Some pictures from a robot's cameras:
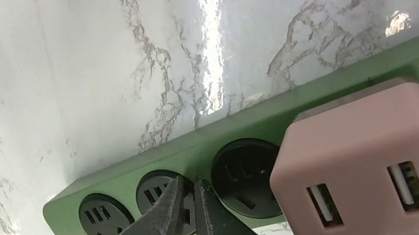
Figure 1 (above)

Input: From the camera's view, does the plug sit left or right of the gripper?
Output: Right.
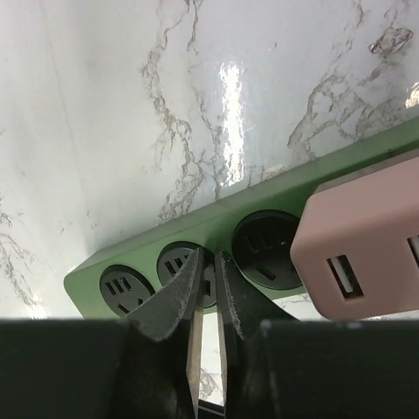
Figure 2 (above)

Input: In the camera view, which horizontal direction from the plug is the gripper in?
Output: Left.
